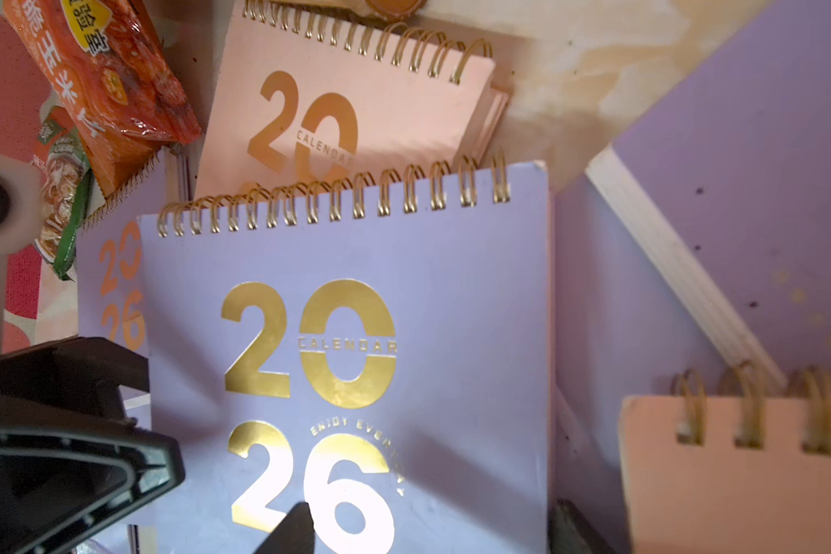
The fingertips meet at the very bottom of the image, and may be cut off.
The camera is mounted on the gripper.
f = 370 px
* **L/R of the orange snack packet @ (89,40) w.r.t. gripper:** left
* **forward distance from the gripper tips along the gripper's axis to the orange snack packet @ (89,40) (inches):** 6.8
